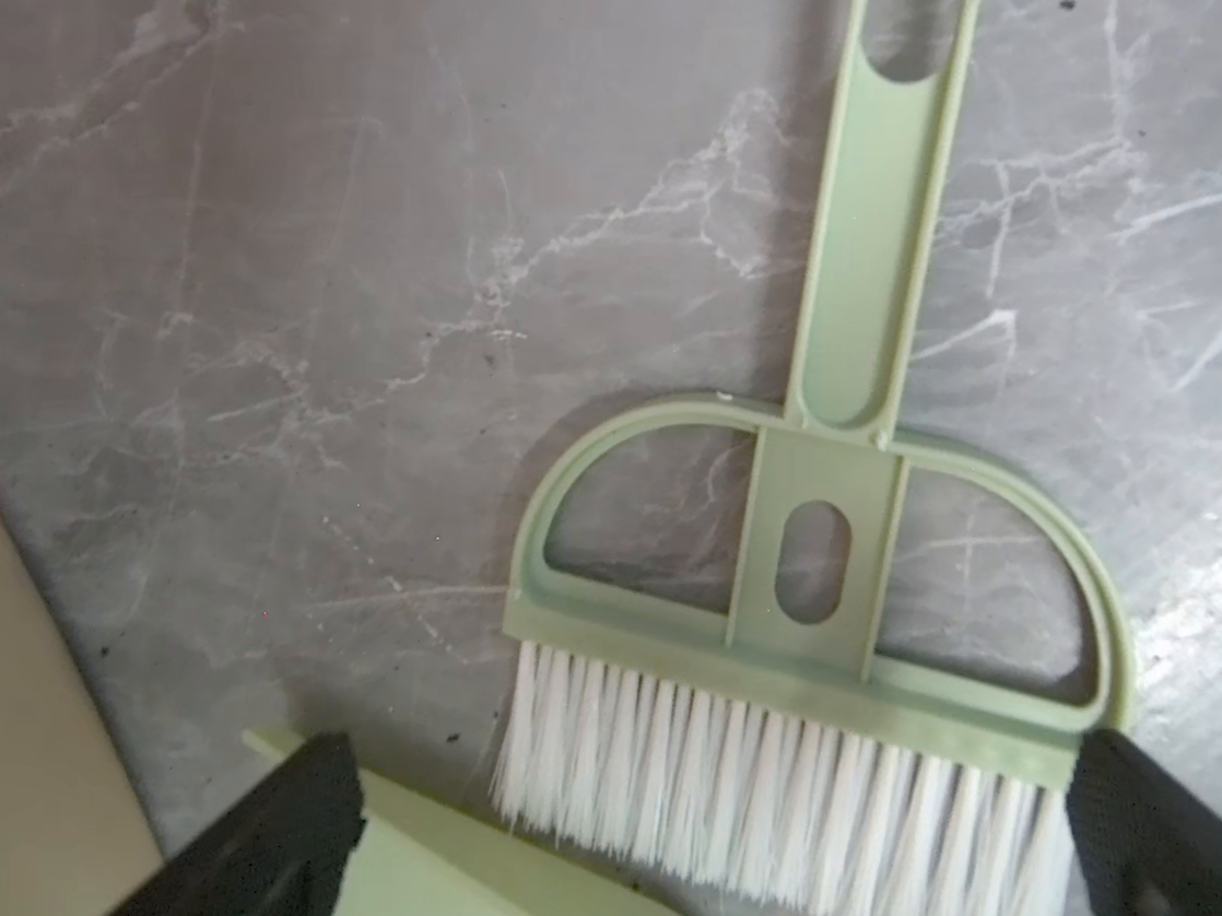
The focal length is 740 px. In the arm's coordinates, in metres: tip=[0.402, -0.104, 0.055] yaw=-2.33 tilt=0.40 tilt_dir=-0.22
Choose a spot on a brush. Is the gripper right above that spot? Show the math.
Brush: at (827, 578)
Where the gripper would land: (759, 619)
Offset right in the picture: about 0.012 m
Offset up in the picture: about 0.007 m
Picture right, in the arm's axes = (cos(yaw), sin(yaw)) = (cos(-2.33), sin(-2.33)) = (-0.688, -0.725)
Picture up, in the arm's axes = (-sin(yaw), cos(yaw)) = (0.725, -0.688)
Move = offset right * picture right + offset up * picture up = 0.012 * (-0.688, -0.725) + 0.007 * (0.725, -0.688) = (-0.003, -0.014) m
Goal = tip + move = (0.402, -0.104) + (-0.003, -0.014) = (0.399, -0.118) m
Distance to move = sqrt((-0.003)^2 + (-0.014)^2) = 0.014 m
Lined up (within 0.02 m)? 0.014 < 0.02, so yes
